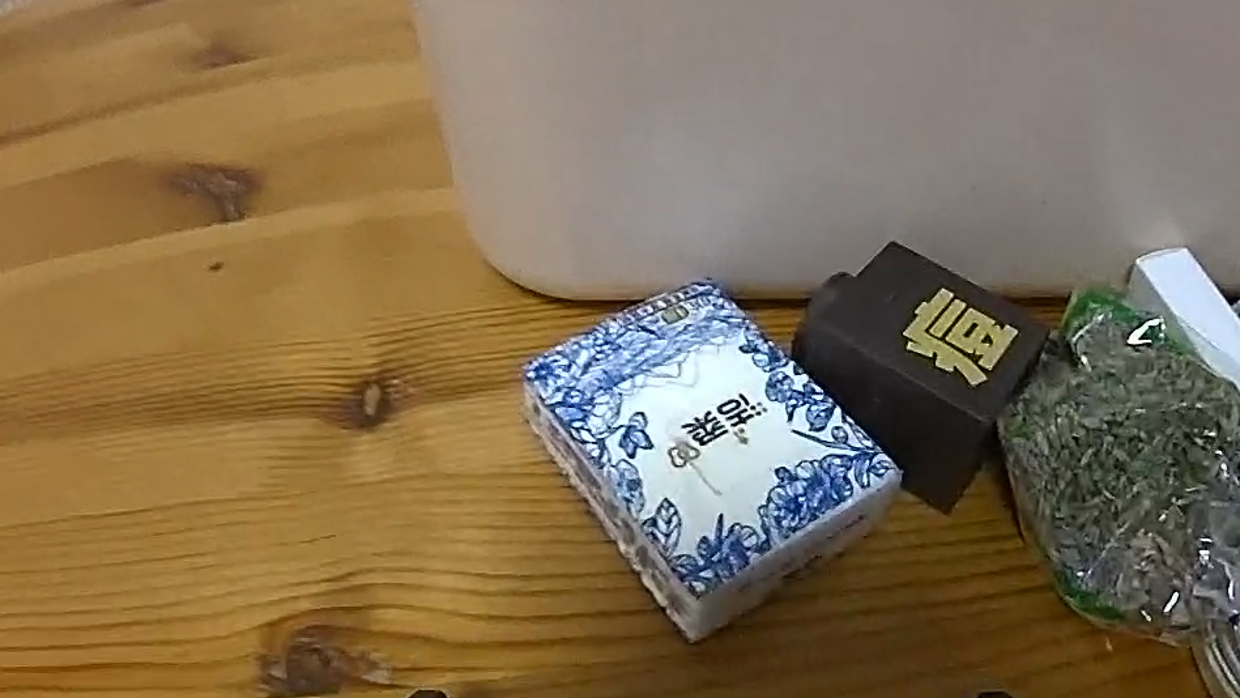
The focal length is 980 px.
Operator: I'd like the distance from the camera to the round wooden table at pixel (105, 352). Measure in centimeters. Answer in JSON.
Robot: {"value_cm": 21.7}
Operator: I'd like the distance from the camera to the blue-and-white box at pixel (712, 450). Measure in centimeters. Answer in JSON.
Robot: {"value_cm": 17.6}
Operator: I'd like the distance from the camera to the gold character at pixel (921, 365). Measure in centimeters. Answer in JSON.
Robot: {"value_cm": 17.8}
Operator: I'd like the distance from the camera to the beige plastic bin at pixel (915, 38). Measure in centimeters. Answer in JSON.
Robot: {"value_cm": 15.5}
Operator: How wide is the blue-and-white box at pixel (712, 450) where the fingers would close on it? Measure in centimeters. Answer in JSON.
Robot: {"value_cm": 4.8}
